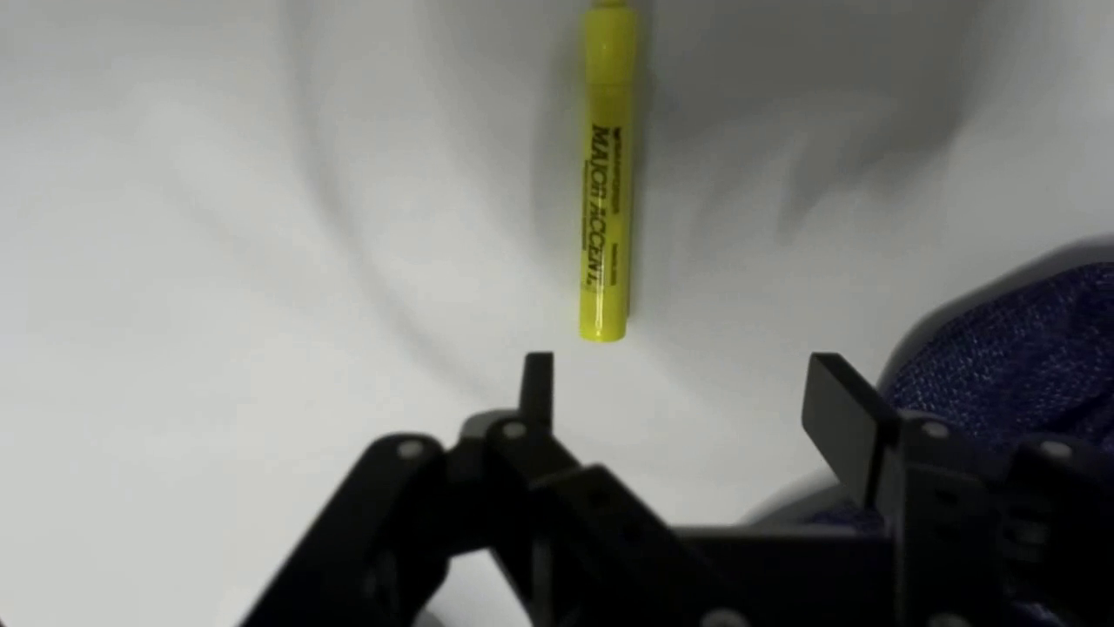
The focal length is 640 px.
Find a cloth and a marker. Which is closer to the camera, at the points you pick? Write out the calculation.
Cloth: at (1018, 357), depth ≈ 24.9 cm
Marker: at (606, 192), depth ≈ 22.1 cm
Comparison: 22.1 < 24.9
Closer: marker
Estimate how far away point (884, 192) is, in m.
0.233
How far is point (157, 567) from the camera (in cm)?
30.0
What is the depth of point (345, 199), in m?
0.233
